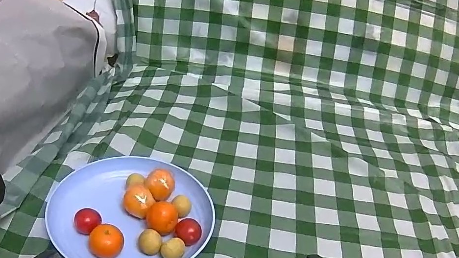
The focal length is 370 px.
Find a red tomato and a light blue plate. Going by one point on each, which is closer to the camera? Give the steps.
Red tomato: at (85, 220), depth ≈ 40.4 cm
Light blue plate: at (96, 184), depth ≈ 47.4 cm
Depths: 40.4 < 47.4
Closer: red tomato
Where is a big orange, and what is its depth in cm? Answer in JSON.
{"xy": [105, 242], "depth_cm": 37.8}
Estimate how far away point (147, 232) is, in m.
0.399
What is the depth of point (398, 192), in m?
0.499
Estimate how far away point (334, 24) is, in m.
0.670
